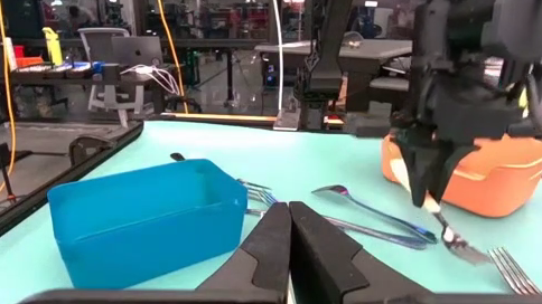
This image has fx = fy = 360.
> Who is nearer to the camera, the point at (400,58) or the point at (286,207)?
Looks like the point at (286,207).
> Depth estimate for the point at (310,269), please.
Estimated at 3.0 inches.
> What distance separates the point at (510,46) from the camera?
11.0 inches.
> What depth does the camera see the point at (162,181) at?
About 17.5 inches.
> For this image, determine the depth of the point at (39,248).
Looks like 15.1 inches.
